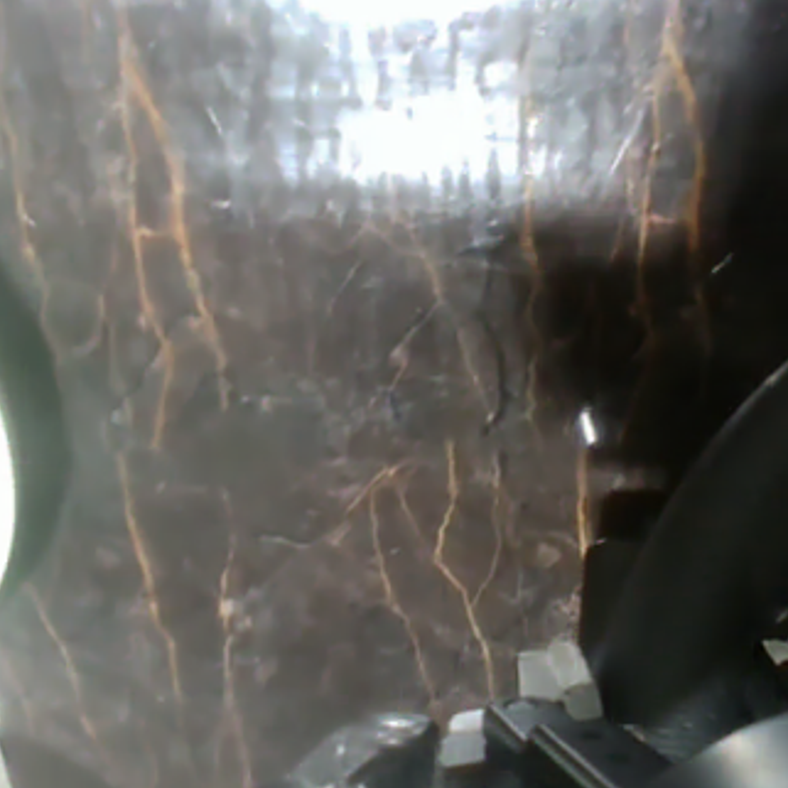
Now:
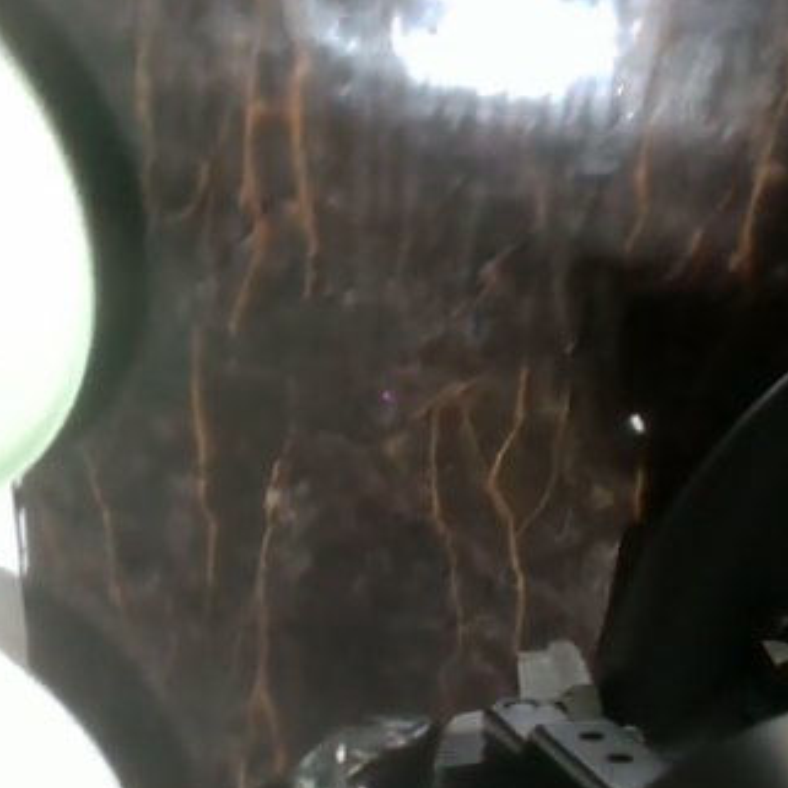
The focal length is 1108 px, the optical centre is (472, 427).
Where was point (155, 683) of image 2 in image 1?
out of view
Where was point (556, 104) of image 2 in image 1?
[434, 186]
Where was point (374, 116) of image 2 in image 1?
[258, 224]
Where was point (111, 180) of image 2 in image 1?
[11, 326]
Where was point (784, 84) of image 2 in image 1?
[650, 136]
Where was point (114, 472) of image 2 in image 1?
[64, 607]
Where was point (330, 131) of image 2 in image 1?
[218, 245]
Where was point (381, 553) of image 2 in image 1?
[343, 644]
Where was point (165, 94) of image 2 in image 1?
[49, 234]
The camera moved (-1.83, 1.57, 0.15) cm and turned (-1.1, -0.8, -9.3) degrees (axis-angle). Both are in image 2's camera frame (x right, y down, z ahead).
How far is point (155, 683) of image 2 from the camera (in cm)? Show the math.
In image 1: out of view, so can't triangulate
Depth ≈ 41.7 cm
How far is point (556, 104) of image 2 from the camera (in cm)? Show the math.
In image 1: (434, 186)
Lens distortion: small
With the camera's turn undone = (434, 186) rotated by (1.1, 0.8, 9.3) degrees = (491, 162)
Disparity in x = 491 − 556 = -65 px
Pixels from centre = 491 − 472 = 19 px
Depth = (focal length × move right − pixels from centre × move ahead) / disparity = (1108 × (-1.83) − 19 × 0.15) / (-65) = (-2027.64 − 2.85) / (-65) = -2030.49 / (-65) = 31.2 cm
